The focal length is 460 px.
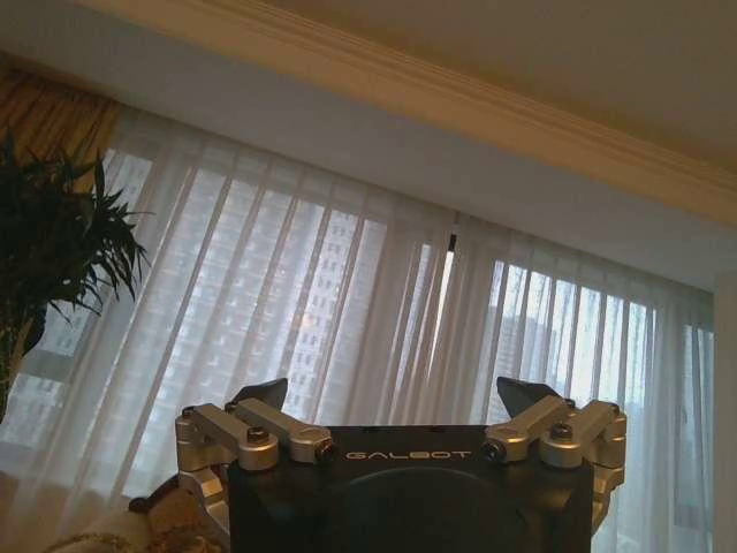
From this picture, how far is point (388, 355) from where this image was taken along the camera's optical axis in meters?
2.424

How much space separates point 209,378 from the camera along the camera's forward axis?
7.217 ft

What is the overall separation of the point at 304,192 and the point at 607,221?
1.560 m

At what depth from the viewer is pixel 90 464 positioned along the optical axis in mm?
2012

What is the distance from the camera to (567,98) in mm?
1767

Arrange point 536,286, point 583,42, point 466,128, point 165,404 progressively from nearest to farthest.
point 583,42, point 466,128, point 165,404, point 536,286

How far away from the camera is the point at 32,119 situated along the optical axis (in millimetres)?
2150

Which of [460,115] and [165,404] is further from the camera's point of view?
[165,404]

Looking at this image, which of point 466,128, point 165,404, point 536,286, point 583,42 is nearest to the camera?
point 583,42

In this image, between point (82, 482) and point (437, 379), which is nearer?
point (82, 482)

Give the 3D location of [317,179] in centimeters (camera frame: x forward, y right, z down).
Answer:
(256.0, -29.2, -57.6)

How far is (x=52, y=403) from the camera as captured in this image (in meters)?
2.054

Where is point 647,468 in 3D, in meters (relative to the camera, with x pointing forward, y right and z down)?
(2.566, 1.602, 1.076)

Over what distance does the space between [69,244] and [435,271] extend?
177.0 cm

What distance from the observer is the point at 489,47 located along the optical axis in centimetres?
163.3

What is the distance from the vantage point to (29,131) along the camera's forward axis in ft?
6.997

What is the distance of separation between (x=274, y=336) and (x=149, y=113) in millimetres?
1371

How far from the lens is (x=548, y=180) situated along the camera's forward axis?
6.315 ft

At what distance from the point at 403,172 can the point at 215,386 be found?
4.546 ft

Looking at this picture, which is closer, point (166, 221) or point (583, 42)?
point (583, 42)

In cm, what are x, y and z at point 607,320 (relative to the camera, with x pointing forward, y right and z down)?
(274.1, 145.6, 24.3)

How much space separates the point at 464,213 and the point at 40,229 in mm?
2078

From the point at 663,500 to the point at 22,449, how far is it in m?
3.300
